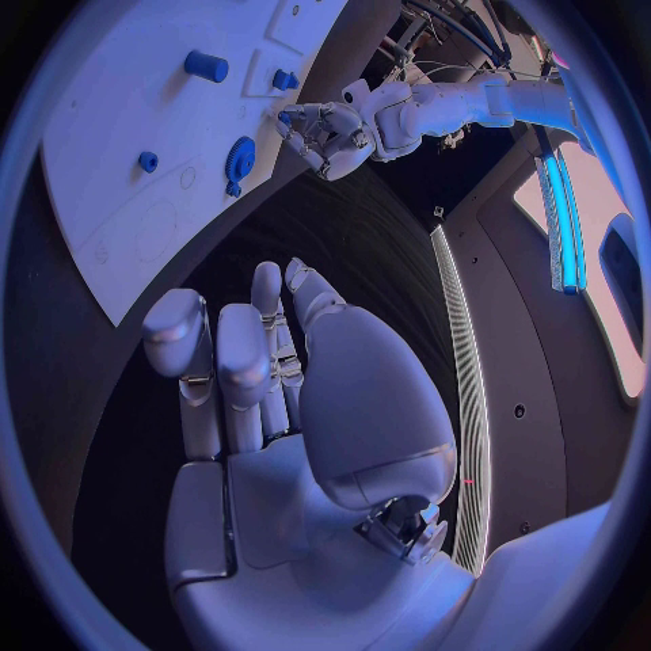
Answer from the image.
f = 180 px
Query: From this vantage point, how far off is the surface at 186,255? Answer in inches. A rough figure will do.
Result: 10
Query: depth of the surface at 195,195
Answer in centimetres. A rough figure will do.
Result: 19
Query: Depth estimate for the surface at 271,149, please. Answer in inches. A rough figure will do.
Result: 12
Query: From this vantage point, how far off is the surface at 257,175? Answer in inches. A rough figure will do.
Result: 12
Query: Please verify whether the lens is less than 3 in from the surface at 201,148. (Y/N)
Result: N
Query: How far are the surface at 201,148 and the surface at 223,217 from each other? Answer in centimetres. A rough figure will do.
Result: 18
